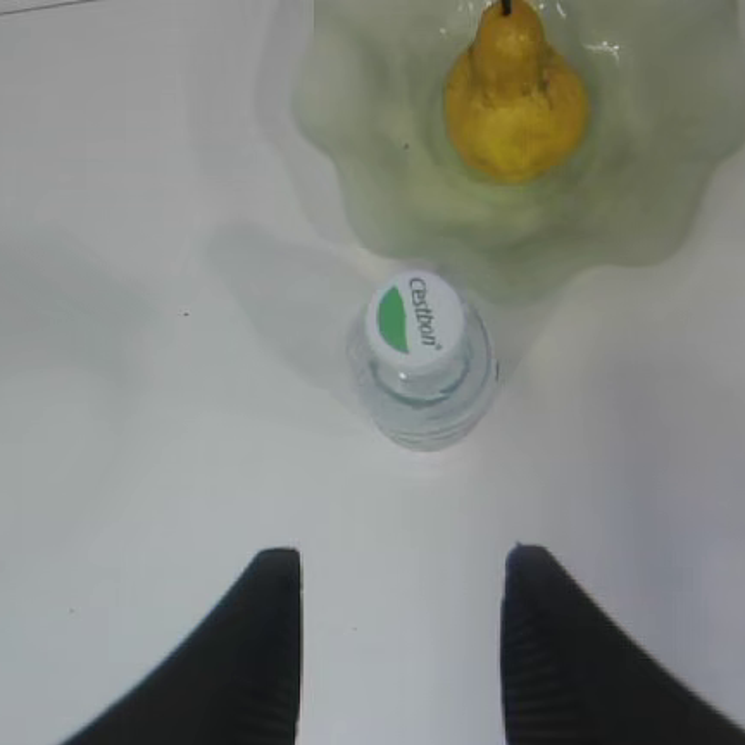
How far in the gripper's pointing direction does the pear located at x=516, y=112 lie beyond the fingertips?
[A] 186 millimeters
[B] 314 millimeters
B
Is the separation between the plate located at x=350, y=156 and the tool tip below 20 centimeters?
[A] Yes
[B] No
B
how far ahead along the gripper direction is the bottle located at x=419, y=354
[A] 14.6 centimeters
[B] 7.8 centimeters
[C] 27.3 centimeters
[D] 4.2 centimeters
A
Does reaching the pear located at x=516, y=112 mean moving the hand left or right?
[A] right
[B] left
A
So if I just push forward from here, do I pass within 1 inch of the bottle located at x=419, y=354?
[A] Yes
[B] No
A
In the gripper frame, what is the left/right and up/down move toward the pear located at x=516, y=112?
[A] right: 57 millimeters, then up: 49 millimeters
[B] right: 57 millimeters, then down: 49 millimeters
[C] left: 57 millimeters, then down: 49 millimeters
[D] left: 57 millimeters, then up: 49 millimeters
A
